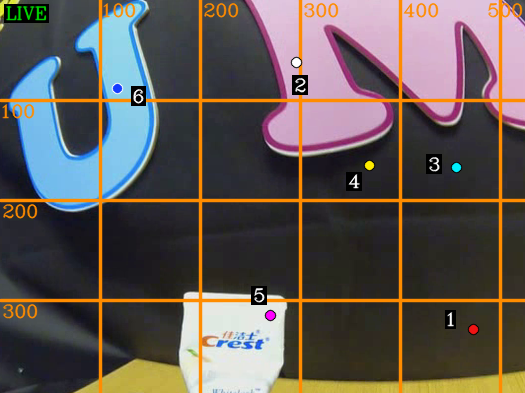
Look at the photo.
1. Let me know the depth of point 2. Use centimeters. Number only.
28.4
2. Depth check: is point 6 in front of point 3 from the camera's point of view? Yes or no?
No.
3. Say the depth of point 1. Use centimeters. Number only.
27.6
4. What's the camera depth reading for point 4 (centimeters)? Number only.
28.6
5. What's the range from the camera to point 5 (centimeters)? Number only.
13.3
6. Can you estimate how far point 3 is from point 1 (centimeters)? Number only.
20.5
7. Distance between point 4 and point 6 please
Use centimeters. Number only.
30.6
